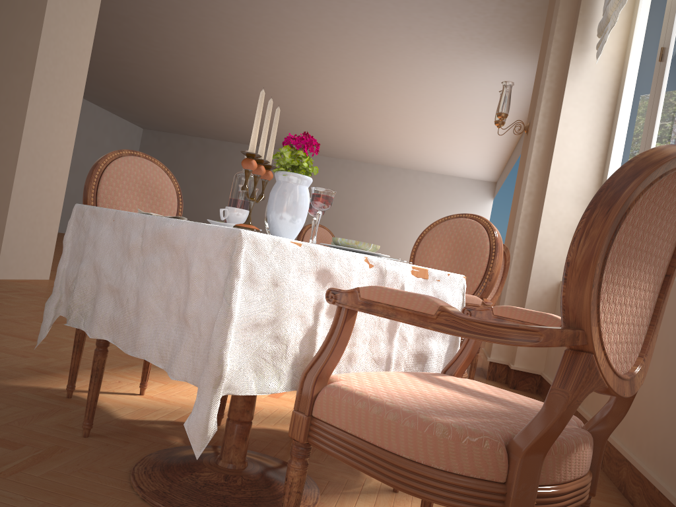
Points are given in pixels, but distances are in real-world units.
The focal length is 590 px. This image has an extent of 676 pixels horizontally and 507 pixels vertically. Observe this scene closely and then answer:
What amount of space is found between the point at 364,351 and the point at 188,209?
774 inches

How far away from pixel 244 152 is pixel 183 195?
19.7 m

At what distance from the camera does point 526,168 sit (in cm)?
431

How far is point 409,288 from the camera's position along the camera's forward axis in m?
1.43

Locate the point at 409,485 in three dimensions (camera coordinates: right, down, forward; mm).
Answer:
(113, 356, 927)

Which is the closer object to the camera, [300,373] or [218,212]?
[300,373]

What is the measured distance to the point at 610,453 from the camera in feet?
7.77

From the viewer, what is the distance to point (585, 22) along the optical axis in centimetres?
408

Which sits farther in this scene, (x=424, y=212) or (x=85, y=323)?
(x=424, y=212)

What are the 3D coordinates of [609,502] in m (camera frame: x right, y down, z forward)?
(0.95, 0.84, 2.04)

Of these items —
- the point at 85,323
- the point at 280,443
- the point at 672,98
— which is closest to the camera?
the point at 85,323

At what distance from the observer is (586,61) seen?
13.4 feet

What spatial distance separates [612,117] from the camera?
403 cm

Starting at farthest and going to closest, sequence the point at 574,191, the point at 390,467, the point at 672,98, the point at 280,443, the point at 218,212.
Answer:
the point at 218,212
the point at 574,191
the point at 672,98
the point at 280,443
the point at 390,467

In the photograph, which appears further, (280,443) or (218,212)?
(218,212)

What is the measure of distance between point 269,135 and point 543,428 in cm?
1735

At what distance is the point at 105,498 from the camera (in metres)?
1.39

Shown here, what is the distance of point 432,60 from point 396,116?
3.67m

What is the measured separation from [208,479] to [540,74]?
13.1 feet

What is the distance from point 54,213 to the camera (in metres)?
5.34

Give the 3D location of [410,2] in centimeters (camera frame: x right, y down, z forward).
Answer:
(90, -322, 733)

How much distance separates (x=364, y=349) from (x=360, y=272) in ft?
0.60

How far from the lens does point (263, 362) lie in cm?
113
